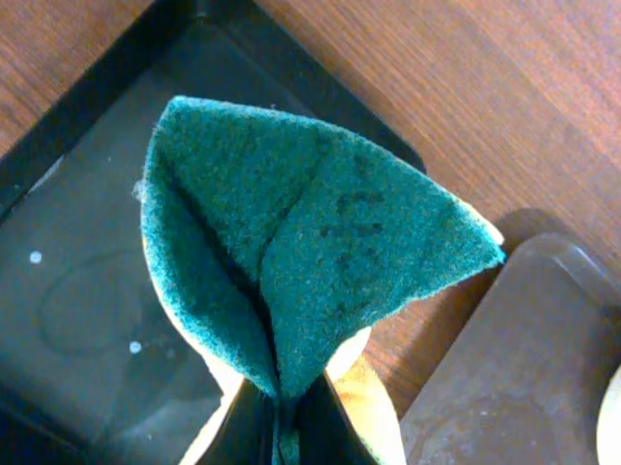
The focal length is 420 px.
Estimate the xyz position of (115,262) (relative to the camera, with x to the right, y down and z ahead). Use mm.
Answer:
(-117, 18, 246)

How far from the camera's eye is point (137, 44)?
231mm

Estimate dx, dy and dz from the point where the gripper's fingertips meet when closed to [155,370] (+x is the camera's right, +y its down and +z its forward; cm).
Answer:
(-8.8, 5.0, 15.5)

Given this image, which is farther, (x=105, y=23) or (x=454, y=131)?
(x=454, y=131)

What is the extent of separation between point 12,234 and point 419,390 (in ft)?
0.92

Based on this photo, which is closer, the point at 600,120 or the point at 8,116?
the point at 8,116

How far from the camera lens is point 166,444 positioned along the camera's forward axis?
24.9 centimetres

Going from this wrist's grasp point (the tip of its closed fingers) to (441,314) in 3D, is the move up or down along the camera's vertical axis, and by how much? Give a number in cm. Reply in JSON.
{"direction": "down", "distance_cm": 2.6}

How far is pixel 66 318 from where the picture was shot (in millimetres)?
237

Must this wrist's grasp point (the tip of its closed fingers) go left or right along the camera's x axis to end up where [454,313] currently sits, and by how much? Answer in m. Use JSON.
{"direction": "right", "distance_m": 0.111}

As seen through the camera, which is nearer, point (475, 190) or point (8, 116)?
point (8, 116)

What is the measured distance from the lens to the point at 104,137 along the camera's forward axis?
0.808 ft

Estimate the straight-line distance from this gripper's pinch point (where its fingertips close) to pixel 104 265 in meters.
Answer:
0.19

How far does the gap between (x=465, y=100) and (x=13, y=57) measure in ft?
1.00

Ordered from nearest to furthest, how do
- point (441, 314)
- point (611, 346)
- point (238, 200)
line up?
point (238, 200)
point (441, 314)
point (611, 346)

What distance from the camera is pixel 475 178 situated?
324mm

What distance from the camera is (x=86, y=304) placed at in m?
0.24

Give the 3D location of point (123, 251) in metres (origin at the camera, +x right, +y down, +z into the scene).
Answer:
(-0.112, 0.011, 0.247)

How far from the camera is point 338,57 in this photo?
0.30 metres

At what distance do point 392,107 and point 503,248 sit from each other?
0.451 feet

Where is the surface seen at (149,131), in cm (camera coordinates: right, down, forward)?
(-9.9, -6.3, 25.5)

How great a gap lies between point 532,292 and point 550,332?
3.6 cm

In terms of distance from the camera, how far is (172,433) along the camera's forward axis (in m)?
0.25

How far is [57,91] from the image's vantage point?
242 millimetres

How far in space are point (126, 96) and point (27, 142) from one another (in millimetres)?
67

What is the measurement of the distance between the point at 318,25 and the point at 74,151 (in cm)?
18.2

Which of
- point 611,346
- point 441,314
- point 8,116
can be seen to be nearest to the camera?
point 8,116
